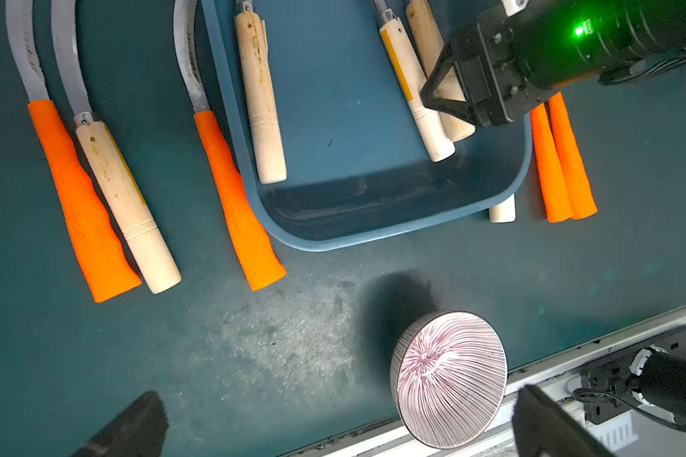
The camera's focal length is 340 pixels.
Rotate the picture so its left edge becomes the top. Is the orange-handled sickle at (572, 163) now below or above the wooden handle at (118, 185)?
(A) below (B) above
(A) below
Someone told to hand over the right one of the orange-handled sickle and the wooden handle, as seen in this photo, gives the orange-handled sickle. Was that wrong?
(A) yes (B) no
(B) no
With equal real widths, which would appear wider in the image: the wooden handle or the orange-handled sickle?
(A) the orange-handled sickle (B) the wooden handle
(B) the wooden handle
